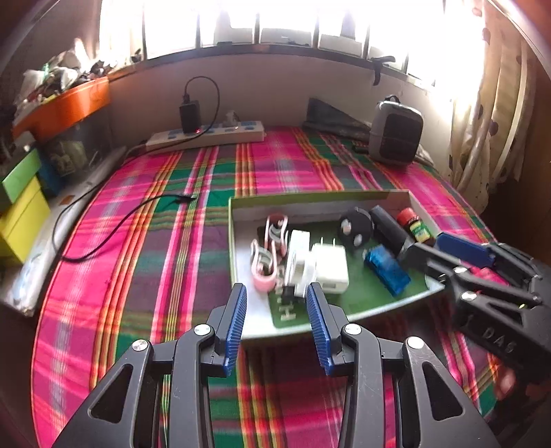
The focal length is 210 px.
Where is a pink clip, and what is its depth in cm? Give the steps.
Pixel: (261, 258)
Edges: (263, 248), (264, 292)
Span in the image = sqrt((264 - 263)^2 + (292 - 248)^2) = 44 px
Actual span ≈ 4.0 cm
Distance = focal length * actual span / span in the image = 210 * 4.0 / 44 = 19.1 cm
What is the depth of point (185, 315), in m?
0.16
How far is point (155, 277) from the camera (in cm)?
18.5
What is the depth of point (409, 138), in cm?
33.4
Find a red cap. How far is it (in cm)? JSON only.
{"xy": [402, 218], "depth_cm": 22.9}
